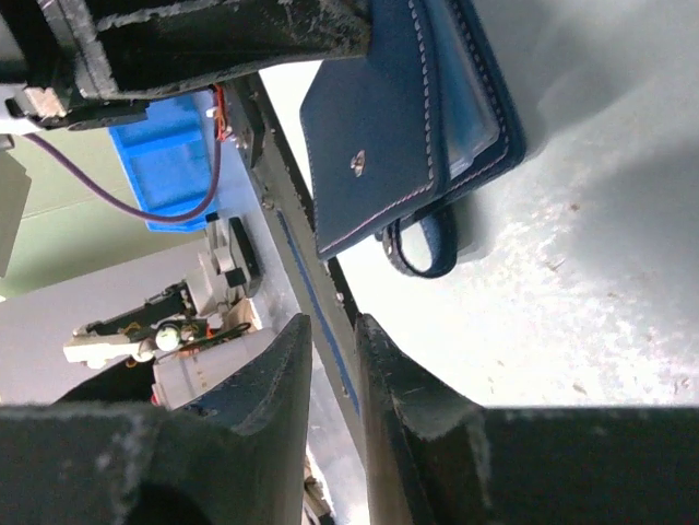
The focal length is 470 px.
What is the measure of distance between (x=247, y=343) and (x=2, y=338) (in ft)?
5.45

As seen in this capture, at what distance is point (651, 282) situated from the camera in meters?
0.10

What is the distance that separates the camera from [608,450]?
33 mm

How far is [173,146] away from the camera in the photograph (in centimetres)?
62.7

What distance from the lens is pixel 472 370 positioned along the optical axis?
7.22 inches

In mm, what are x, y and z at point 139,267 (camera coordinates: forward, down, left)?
(1921, 21, 875)

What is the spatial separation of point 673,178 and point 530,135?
0.04 m

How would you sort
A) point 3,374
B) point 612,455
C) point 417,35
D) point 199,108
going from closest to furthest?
point 612,455 < point 417,35 < point 199,108 < point 3,374

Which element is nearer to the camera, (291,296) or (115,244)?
(291,296)

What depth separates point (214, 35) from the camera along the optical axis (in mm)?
137

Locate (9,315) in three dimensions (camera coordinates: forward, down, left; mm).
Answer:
(1796, 209, 1345)

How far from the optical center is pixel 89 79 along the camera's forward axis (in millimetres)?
125

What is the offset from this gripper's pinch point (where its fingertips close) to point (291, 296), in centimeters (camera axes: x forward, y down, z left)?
(29.3, 1.5, 5.0)

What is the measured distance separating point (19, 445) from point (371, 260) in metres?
0.21

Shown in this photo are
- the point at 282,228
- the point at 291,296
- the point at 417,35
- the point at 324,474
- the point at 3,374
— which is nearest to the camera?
the point at 417,35

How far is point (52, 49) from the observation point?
118 mm

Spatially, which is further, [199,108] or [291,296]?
[199,108]

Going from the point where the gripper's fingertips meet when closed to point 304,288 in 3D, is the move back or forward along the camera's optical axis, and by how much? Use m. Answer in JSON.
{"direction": "forward", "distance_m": 0.234}

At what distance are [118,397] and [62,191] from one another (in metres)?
0.93

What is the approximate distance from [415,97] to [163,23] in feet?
0.25

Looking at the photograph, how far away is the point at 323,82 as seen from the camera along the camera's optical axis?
0.18 metres

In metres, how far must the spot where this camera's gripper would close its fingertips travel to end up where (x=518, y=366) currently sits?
0.06

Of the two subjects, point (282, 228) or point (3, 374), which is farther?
point (3, 374)

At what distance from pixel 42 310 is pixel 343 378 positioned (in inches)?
74.80

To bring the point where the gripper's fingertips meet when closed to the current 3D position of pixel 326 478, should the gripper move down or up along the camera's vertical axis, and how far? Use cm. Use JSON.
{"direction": "down", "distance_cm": 28.7}

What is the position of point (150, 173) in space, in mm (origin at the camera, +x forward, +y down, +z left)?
(644, -124, 278)

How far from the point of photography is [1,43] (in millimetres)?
108
